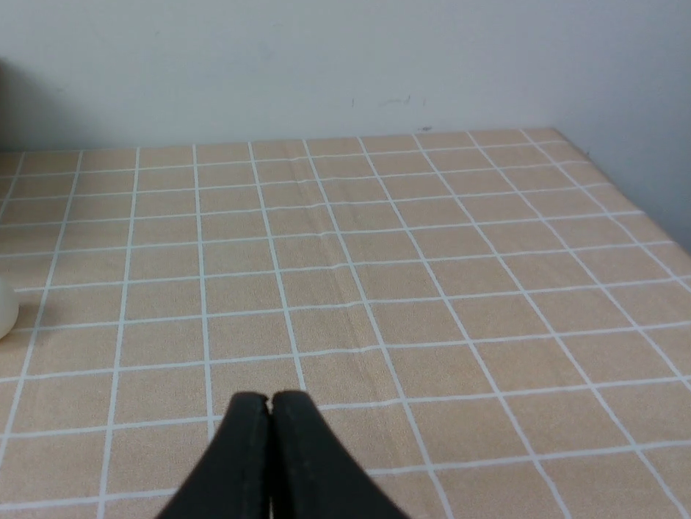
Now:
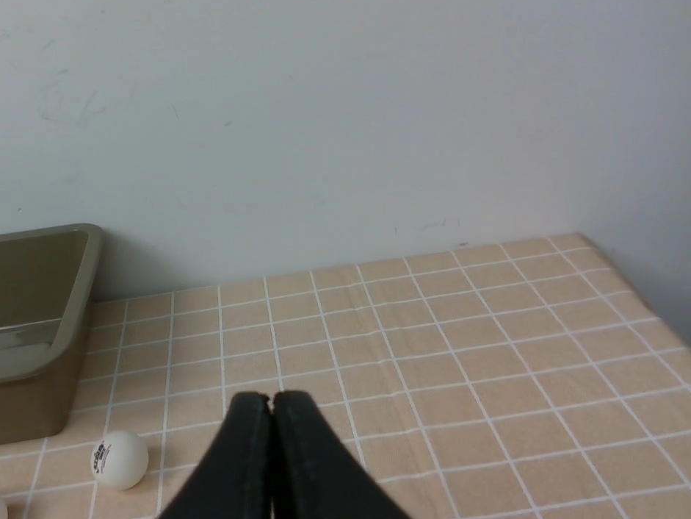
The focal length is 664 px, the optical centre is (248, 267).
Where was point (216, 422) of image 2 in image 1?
[115, 283]
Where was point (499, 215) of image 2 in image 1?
[470, 97]
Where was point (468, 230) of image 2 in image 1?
[434, 113]
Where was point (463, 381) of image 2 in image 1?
[418, 258]
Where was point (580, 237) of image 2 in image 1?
[556, 133]
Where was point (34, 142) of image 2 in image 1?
out of view
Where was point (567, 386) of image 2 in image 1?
[539, 270]
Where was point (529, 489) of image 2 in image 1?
[492, 373]
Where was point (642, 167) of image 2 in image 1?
[634, 57]
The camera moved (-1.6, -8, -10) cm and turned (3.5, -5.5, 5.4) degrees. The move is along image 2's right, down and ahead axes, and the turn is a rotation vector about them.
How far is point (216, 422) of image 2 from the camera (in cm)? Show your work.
Match in image 1: (115, 283)
Lens distortion: small
Without the rotation = (115, 283) rotated by (-3.5, 5.5, -5.4) degrees = (184, 333)
Parallax in y = 333 - 422 = -89 px
Pixels from centre = 333 - 267 = 66 px
Depth = (focal length * move down - pixels from centre * move ahead) / parallax = (664 * (-8) - 66 * (-10)) / (-89) = (-5312 - (-660)) / (-89) = -4652 / (-89) = 52.3 cm
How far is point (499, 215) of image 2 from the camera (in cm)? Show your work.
Match in image 1: (470, 97)
Lens distortion: small
Without the rotation = (470, 97) rotated by (-3.5, 5.5, -5.4) degrees = (524, 111)
Parallax in y = 111 - 215 = -104 px
Pixels from centre = 111 - 267 = -156 px
Depth = (focal length * move down - pixels from centre * move ahead) / parallax = (664 * (-8) - (-156) * (-10)) / (-104) = (-5312 - 1560) / (-104) = -6872 / (-104) = 66.1 cm
